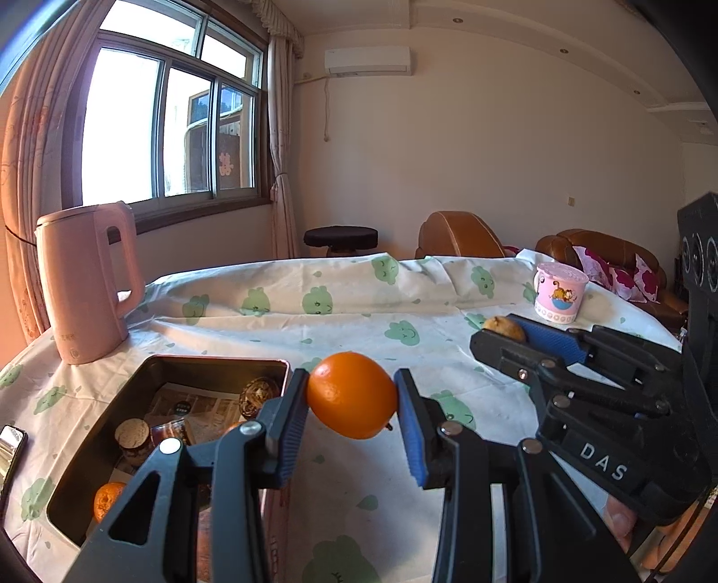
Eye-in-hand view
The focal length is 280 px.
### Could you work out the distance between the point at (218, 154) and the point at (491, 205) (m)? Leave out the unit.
2.29

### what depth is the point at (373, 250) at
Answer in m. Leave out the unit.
2.50

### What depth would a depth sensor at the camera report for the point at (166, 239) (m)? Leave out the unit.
1.13

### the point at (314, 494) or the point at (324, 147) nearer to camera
point at (314, 494)

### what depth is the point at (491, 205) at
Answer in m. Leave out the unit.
2.17

